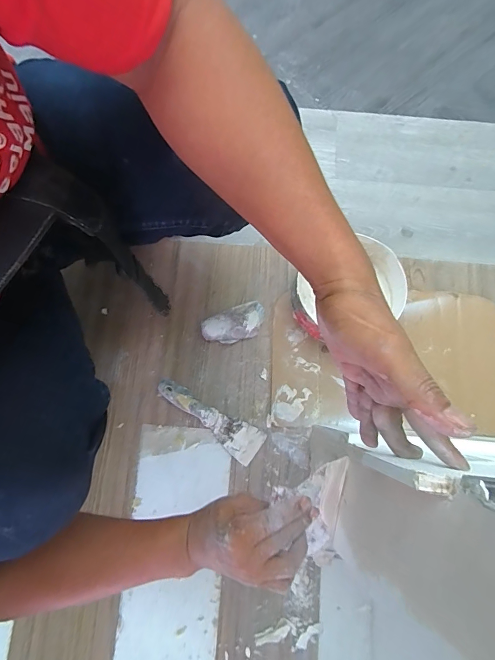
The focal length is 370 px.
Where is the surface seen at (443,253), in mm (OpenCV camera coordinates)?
(358, -141, 693)

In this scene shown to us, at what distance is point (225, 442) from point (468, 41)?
95.2cm

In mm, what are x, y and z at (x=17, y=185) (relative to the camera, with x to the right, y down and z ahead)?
(-174, -109, 271)

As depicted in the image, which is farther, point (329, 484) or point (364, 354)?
point (329, 484)

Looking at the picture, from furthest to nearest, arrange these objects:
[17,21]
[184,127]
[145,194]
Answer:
[145,194] → [184,127] → [17,21]

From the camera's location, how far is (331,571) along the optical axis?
591 millimetres

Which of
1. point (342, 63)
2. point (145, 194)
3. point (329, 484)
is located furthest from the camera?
point (342, 63)

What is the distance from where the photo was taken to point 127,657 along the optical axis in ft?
1.808

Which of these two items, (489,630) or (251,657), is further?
(251,657)

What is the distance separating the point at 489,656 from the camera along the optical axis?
0.199 meters

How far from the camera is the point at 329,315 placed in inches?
10.52

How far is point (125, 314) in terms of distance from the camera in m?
0.651

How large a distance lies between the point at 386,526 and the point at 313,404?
11.86 inches

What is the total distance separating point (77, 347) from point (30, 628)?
20.23 inches

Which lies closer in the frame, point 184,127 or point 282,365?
point 184,127

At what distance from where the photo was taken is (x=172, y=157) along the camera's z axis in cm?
32.8

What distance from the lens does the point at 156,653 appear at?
55.6cm

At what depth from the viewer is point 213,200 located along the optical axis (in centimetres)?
35.4

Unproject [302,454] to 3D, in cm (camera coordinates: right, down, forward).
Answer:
(8.8, 20.3, 61.7)

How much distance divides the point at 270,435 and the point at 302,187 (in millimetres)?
456

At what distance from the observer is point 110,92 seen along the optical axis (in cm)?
33.2

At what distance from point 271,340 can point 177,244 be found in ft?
0.801

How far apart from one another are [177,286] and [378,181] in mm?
433
